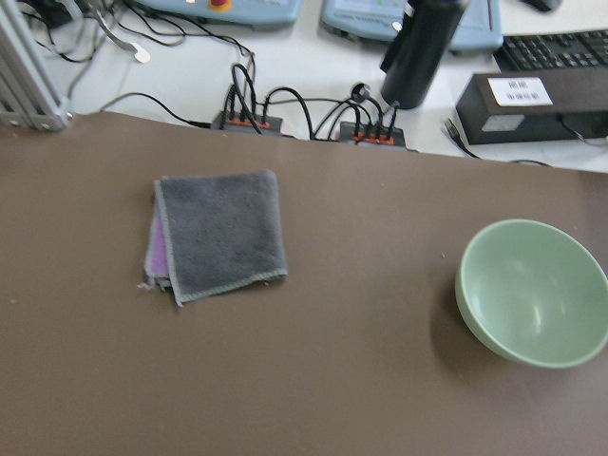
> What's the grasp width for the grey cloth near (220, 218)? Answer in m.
That'd be about 0.110 meters.
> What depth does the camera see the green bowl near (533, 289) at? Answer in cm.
Somewhere near 42.2 centimeters.
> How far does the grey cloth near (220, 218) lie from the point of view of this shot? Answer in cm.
That's 43.5 centimeters.
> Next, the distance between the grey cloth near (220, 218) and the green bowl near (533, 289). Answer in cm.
Straight line: 31.1 centimeters.
